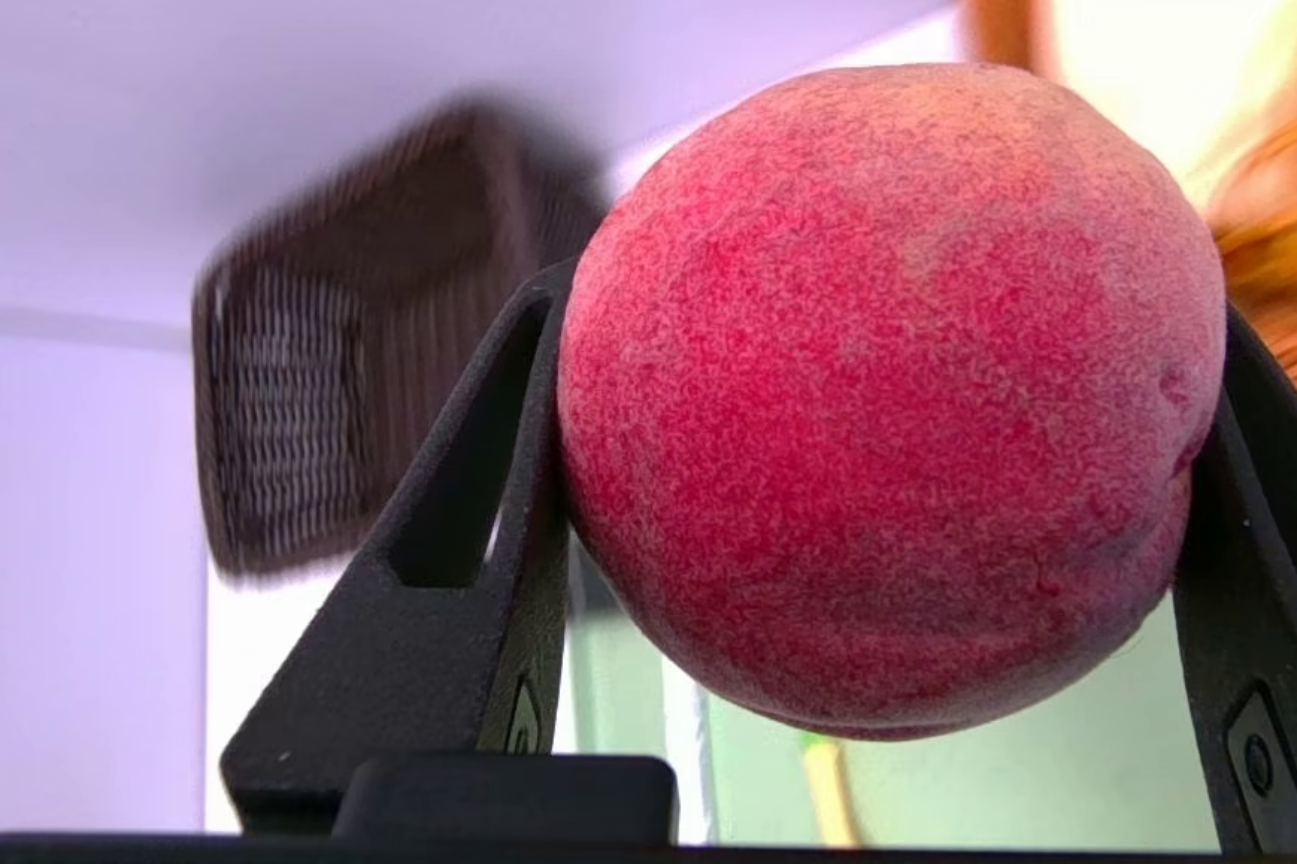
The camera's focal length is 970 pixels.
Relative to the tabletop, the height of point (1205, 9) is 11.1 centimeters.
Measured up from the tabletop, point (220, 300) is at 10.9 centimeters.
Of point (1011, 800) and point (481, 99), point (1011, 800) is lower.
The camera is 37.5 centimeters above the tabletop.
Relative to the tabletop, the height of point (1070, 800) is 0.0 centimeters.
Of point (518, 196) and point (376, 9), point (518, 196) is lower.
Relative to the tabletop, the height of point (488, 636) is 32.4 centimeters.
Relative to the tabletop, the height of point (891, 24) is 1.6 centimeters.
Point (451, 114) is 11.7 centimeters above the tabletop.
